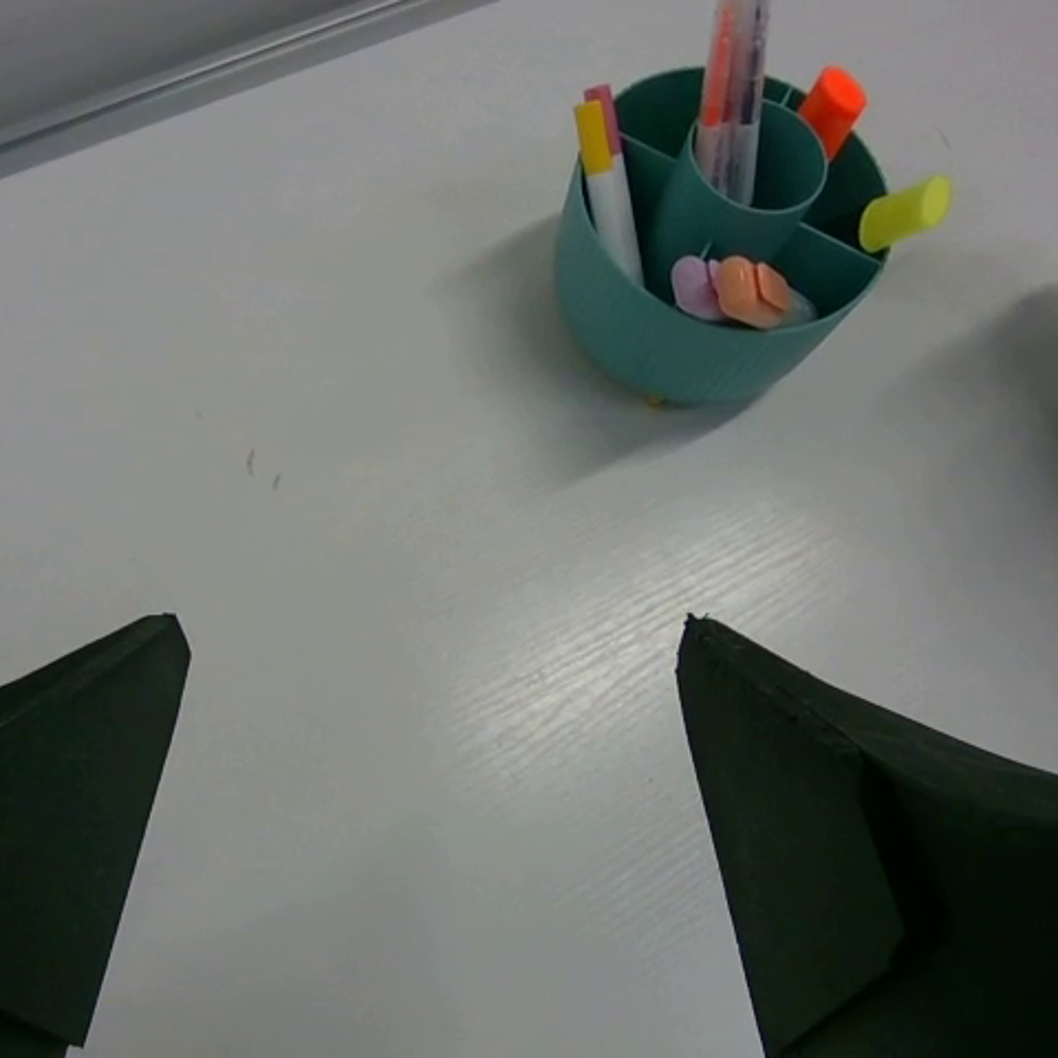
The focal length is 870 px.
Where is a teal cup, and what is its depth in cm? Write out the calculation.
Position in the image: (677, 358)
Edge pixels: (627, 170), (827, 333)
Size in pixels = sqrt((827 - 627)^2 + (333 - 170)^2) = 258 px
Actual size: about 12.2 cm
Depth = focal length * actual size / size in pixels = 870 * 12.2 / 258 = 41.1 cm
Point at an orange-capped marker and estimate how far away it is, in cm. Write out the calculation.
Position in the image: (834, 104)
Edge pixels: (807, 95), (853, 125)
Size in pixels = sqrt((853 - 807)^2 + (125 - 95)^2) = 55 px
Actual size: about 2.4 cm
Depth = focal length * actual size / size in pixels = 870 * 2.4 / 55 = 38.0 cm
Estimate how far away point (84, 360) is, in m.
0.441
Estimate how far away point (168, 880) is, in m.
0.367
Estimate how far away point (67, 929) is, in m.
0.107
